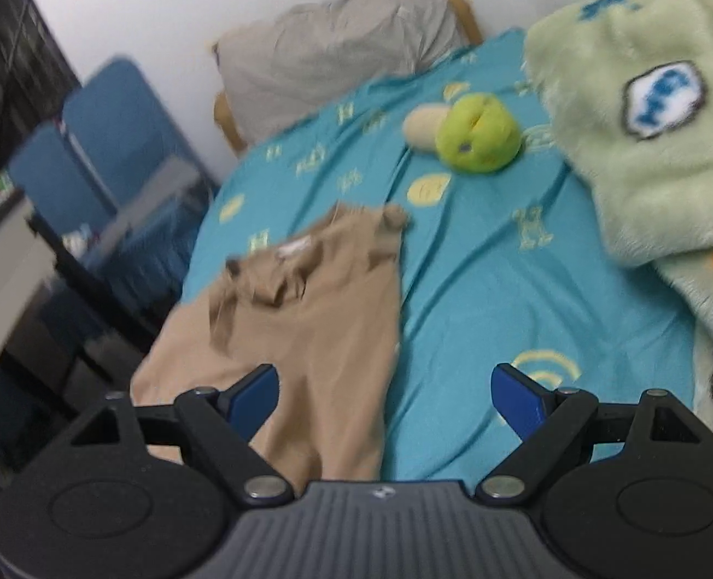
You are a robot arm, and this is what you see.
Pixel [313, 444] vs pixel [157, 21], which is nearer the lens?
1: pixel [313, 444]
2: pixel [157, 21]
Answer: 1: pixel [313, 444]
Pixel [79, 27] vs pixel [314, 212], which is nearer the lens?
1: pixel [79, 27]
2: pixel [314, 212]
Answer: 2: pixel [314, 212]
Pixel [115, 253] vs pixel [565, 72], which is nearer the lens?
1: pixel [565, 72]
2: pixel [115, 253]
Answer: 1: pixel [565, 72]
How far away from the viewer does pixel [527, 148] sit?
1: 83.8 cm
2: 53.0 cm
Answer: 2: 53.0 cm
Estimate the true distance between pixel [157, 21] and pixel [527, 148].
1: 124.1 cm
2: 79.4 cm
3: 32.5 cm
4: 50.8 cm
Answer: 1: 124.1 cm
